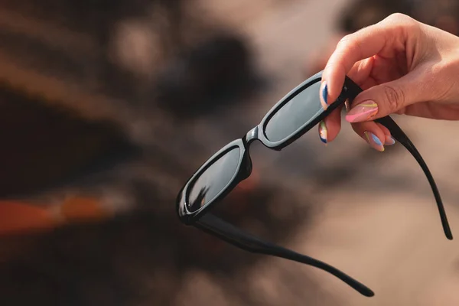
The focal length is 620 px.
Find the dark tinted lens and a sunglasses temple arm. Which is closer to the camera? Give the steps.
Dark tinted lens: at (214, 180), depth ≈ 35.1 cm
Sunglasses temple arm: at (269, 248), depth ≈ 38.8 cm
Depths: 35.1 < 38.8
Closer to the camera: dark tinted lens
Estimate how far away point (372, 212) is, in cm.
52.1
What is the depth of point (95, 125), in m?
0.565
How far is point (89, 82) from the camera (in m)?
0.559
